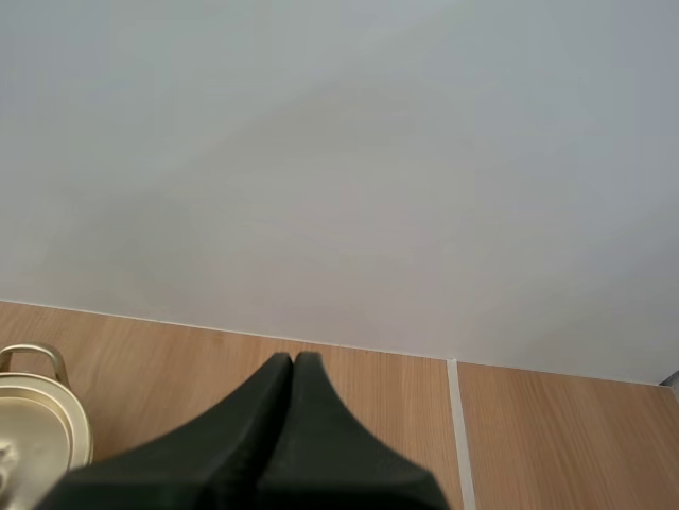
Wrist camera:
For this image, is the camera closer to pixel 346,172 or not, when compared with pixel 592,358? -> yes
Which object lies further away from the lens, pixel 510,490 or pixel 283,131? -> pixel 510,490
How far away from the viewer does pixel 228,24 sit in cm? Number only. -> 25.1
Pixel 664,204: more than 50 cm from the lens or not? -> no
Distance of pixel 664,204 relative to pixel 510,490 in cm? Number only. -> 29.2
From the camera's point of view, is pixel 655,491 more than 60 cm away? -> no
